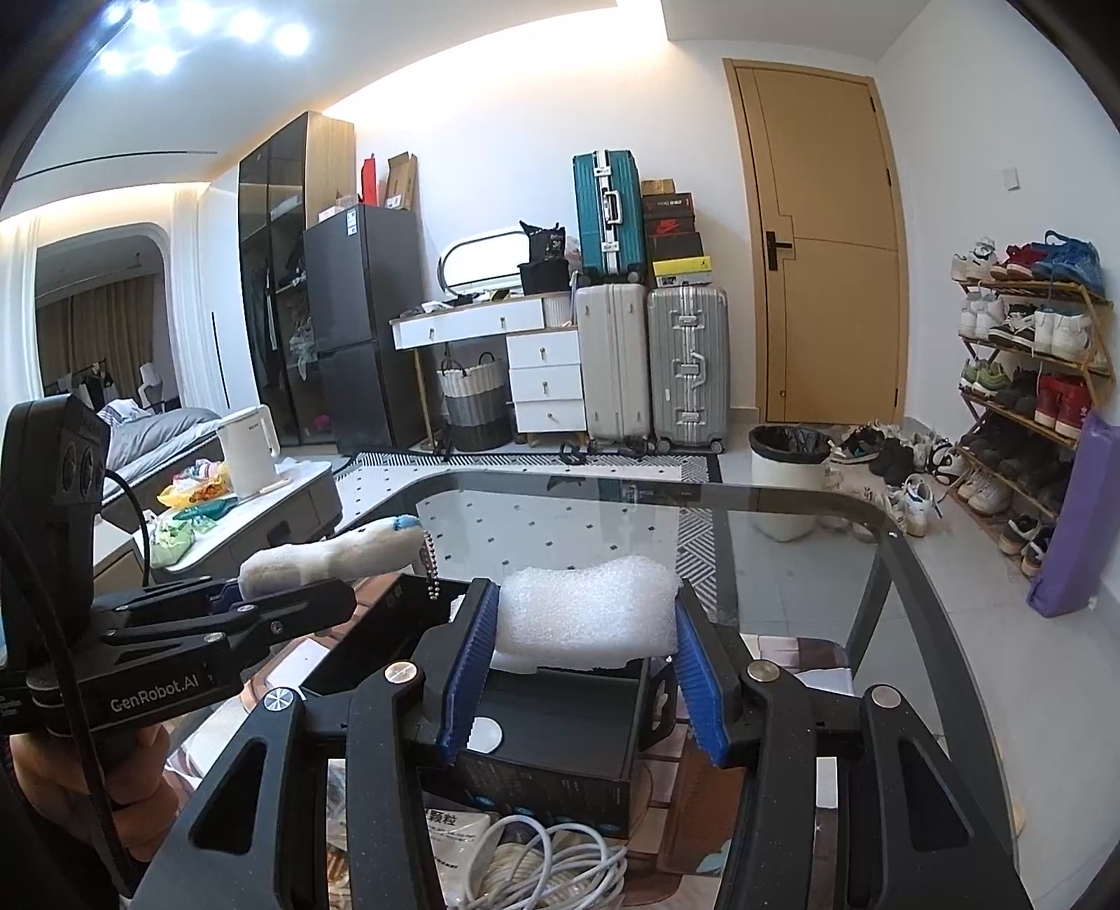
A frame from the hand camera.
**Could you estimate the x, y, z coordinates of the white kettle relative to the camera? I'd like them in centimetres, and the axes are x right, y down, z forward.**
(-88.7, -10.3, 90.2)

